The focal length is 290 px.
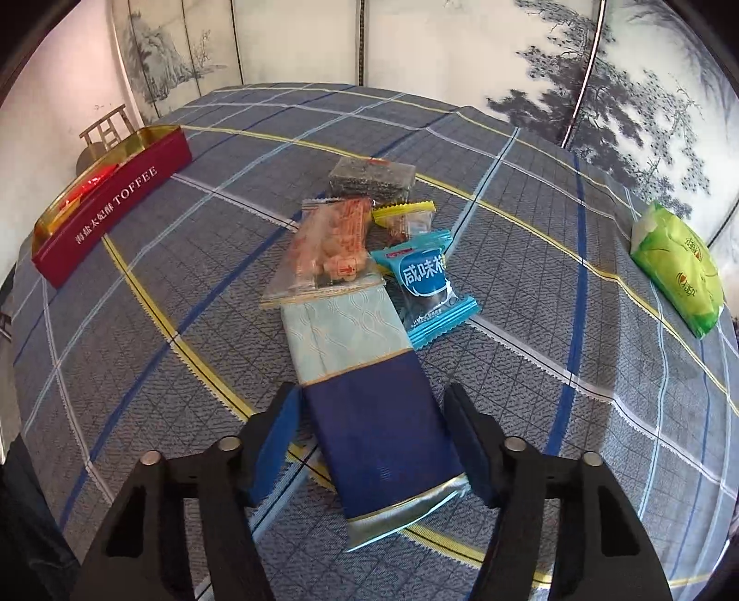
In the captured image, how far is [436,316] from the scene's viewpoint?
137 millimetres

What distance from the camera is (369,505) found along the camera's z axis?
8.9cm

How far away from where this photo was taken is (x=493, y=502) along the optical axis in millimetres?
59

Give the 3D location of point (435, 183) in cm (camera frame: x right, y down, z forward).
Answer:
(5.6, -11.1, 22.2)

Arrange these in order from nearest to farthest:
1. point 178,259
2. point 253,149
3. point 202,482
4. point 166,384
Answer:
point 202,482, point 166,384, point 178,259, point 253,149

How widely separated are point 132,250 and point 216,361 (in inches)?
6.39

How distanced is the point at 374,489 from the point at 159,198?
32.3 centimetres

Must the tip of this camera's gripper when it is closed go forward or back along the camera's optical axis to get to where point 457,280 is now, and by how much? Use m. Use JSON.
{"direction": "forward", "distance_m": 0.038}

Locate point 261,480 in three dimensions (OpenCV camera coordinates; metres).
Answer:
(-0.031, 0.046, 0.065)

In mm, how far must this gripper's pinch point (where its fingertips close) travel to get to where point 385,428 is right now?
26

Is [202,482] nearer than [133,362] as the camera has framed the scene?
Yes

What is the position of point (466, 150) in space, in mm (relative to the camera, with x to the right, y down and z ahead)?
(106, -180, 266)

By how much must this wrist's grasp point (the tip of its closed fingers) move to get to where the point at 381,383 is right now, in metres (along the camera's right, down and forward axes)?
(0.003, -0.007, -0.013)

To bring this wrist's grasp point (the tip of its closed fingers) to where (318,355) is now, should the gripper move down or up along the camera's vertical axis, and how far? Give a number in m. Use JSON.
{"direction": "up", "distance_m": 0.018}

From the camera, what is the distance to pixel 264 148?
0.263 meters

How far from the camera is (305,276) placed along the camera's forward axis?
0.435 feet

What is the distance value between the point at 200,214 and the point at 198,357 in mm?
138

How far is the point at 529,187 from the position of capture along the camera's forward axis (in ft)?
0.771

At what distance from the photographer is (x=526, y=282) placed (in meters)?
0.167

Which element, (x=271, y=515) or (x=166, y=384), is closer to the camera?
(x=271, y=515)

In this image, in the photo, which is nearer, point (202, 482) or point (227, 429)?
point (202, 482)

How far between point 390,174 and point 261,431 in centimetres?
17.7

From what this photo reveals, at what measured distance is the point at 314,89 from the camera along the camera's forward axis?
0.409 metres

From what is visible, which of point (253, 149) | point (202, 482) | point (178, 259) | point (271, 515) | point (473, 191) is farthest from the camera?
point (253, 149)

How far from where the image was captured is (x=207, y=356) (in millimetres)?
137

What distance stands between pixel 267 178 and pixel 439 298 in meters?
0.195

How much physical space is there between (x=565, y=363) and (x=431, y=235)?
11.0 centimetres
